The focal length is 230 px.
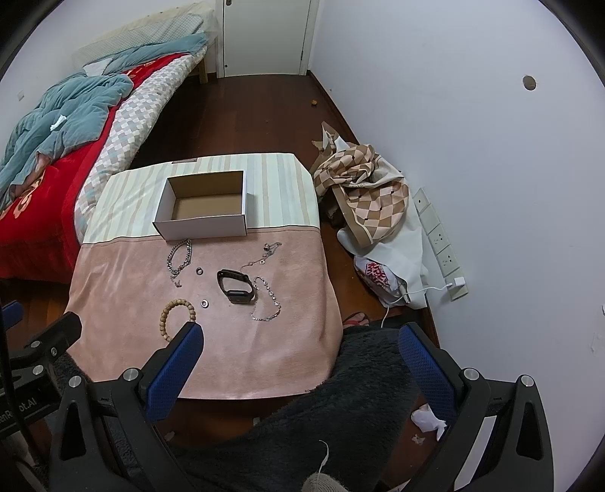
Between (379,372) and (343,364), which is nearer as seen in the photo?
(379,372)

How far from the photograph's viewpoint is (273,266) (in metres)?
0.426

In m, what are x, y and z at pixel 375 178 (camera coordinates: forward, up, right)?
(0.863, 0.314, 0.298)

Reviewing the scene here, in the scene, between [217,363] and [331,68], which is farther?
[331,68]

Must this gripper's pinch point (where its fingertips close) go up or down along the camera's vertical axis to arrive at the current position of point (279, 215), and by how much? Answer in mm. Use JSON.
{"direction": "up", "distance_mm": 124}

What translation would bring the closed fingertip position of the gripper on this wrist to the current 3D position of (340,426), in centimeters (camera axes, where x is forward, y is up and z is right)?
(11.1, -18.2, 4.9)

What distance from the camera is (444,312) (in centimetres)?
72.3

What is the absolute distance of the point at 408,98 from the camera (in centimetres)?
71.2

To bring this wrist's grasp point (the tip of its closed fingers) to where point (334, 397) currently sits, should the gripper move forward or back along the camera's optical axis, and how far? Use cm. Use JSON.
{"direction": "forward", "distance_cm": 14.5}

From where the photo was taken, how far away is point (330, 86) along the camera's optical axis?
4.762 feet

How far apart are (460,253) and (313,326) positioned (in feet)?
1.884

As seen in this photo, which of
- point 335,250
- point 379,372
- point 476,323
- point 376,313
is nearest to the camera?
point 379,372

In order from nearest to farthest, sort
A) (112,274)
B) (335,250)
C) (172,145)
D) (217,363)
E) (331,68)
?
(217,363), (112,274), (335,250), (172,145), (331,68)

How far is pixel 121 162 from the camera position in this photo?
532 millimetres

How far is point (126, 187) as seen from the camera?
1.528 ft

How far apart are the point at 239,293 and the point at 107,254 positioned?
1.089 ft

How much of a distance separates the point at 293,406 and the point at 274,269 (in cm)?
23.8

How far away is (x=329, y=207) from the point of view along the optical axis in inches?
36.41

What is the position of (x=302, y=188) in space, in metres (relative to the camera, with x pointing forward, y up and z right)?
(0.520, 0.157, 0.004)

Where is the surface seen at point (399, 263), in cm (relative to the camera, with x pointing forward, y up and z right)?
(73.4, -2.3, 32.9)

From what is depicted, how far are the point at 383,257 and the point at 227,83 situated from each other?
2070 mm

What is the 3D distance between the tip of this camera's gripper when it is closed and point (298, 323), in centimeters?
26.5

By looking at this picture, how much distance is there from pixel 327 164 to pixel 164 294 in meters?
0.754

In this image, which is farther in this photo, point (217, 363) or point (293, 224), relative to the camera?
point (293, 224)

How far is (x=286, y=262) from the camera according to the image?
17.05 inches

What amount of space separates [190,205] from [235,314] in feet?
0.858

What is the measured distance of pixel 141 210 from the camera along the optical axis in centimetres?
44.2
